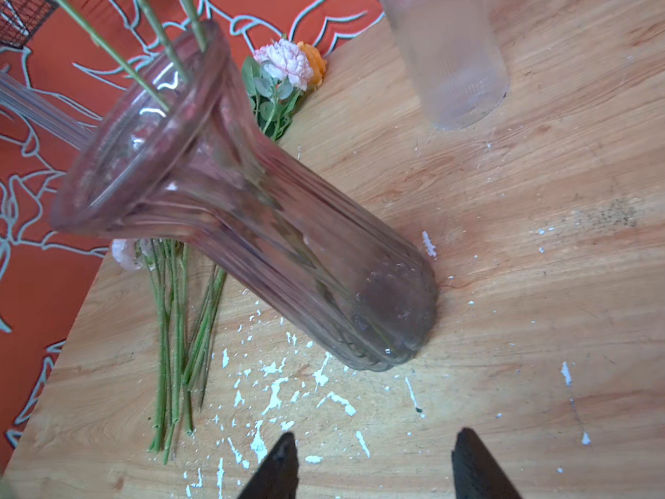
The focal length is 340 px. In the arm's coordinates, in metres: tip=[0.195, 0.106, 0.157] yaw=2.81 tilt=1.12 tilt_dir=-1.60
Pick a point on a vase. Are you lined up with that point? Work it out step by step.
Vase: pixel (185, 175)
Where the gripper would land if lowered vertically: (507, 463)
Error right in the image ≈ -0.043 m
Error up in the image ≈ 0.076 m
Image right, in the arm's axes = (cos(yaw), sin(yaw)) = (cos(2.81), sin(2.81)) = (-0.946, 0.326)
Image up, in the arm's axes = (-sin(yaw), cos(yaw)) = (-0.326, -0.946)
Move = error right × image right + error up × image up = -0.043 × (-0.946, 0.326) + 0.076 × (-0.326, -0.946) = (0.016, -0.086) m
Goal = tip + move = (0.195, 0.106) + (0.016, -0.086) = (0.211, 0.020) m
Distance to move = √(0.016² + (-0.086)²) = 0.087 m
Lined up (within 0.02 m)? 0.087 ≥ 0.02, so no
